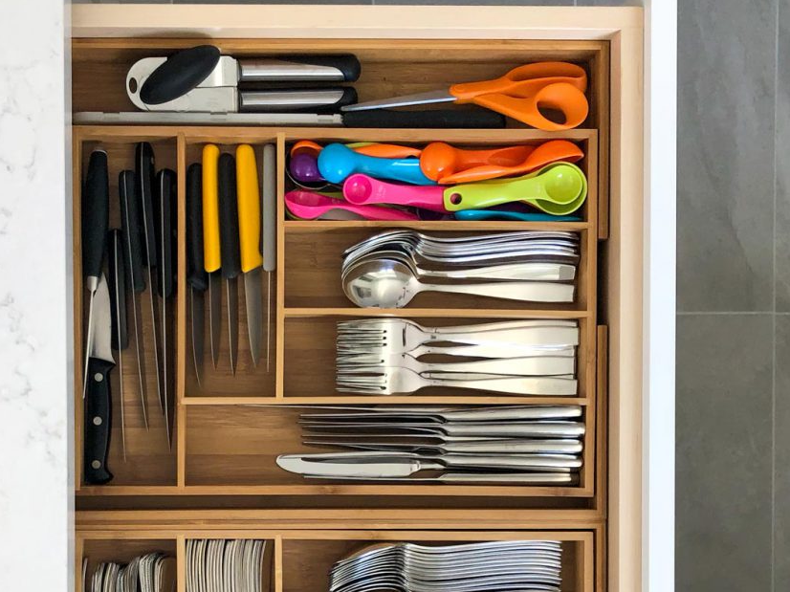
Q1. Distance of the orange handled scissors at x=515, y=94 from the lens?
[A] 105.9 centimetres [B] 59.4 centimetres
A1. A

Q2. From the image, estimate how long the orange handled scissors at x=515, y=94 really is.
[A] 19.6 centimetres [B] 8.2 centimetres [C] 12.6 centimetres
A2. A

